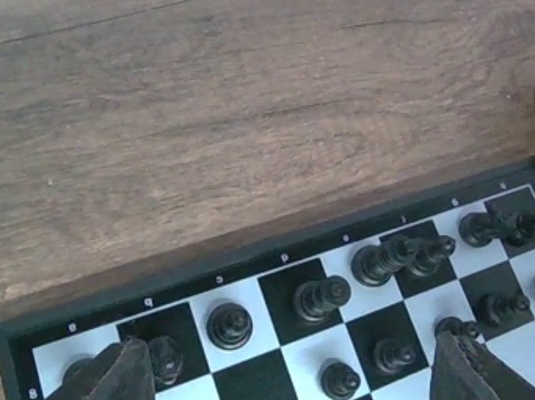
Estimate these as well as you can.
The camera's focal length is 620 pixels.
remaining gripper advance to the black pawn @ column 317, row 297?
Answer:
It's 13.2 cm.
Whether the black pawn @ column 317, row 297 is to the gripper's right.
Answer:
yes
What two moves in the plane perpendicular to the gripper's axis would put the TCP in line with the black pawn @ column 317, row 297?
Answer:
Move the gripper 1.0 cm right and 8.8 cm down.
